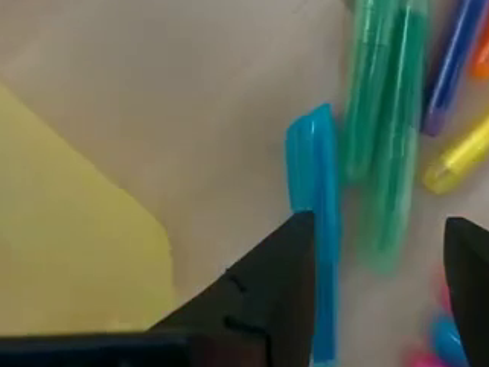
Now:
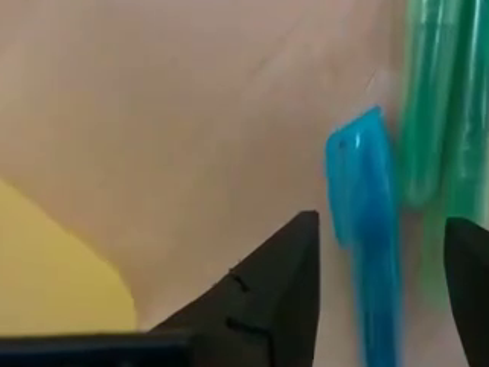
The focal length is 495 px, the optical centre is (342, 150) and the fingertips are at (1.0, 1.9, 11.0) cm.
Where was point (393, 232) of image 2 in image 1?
[335, 199]
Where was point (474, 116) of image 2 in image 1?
[400, 113]
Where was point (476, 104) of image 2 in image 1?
[401, 105]
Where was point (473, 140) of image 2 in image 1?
[399, 132]
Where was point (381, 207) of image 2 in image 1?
[327, 181]
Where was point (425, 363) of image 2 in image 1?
[363, 312]
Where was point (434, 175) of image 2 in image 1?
[369, 157]
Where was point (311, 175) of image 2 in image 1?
[275, 152]
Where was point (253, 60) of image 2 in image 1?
[238, 60]
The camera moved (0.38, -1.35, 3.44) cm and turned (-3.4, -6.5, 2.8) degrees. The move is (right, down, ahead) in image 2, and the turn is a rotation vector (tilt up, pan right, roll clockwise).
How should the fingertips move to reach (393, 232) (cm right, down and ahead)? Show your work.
Same point in image 1: (335, 199)
Lens distortion: small
Corrected for the turn = (335, 199) rotated by (3.4, 6.5, -2.8) degrees = (393, 169)
Disparity in y = 169 - 232 = -63 px
Pixels from centre = 169 - 150 = 19 px
Depth = (focal length × move down - pixels from centre × move ahead) / disparity = (495 × (-1.35) - 19 × 3.44) / (-63) = (-668.25 - 65.36) / (-63) = -733.61 / (-63) = 11.6 cm
Right of the camera = (x - centre x) × depth / focal length = (393 - 342) × 11.6 / 495 = 1.2 cm
Down from the camera = (y - centre y) × depth / focal length = (232 - 150) × 11.6 / 495 = 1.9 cm
Offset = (right, down, depth) - fingertips = (1.2, 1.9, 11.6) - (1.0, 1.9, 11.0) = (0.2, 0.0, 0.6) cm
Between the fingers? maybe
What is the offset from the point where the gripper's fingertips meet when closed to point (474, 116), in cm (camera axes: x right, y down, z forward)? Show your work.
Same point in image 1: (400, 113)
Lens distortion: small
Corrected for the turn = (400, 113) rotated by (3.4, 6.5, -2.8) degrees = (456, 78)
Disparity in y = 78 - 116 = -38 px
Pixels from centre = 78 - 150 = -72 px
Depth = (focal length × move down - pixels from centre × move ahead) / disparity = (495 × (-1.35) - (-72) × 3.44) / (-38) = (-668.25 - (-247.68)) / (-38) = -420.57 / (-38) = 11.1 cm
Right of the camera = (x - centre x) × depth / focal length = (474 - 342) × 11.1 / 495 = 3.0 cm
Down from the camera = (y - centre y) × depth / focal length = (116 - 150) × 11.1 / 495 = -0.8 cm
Offset = (right, down, depth) - fingertips = (3.0, -0.8, 11.1) - (1.0, 1.9, 11.0) = (2.0, -2.7, 0.1) cm
Between the fingers? no
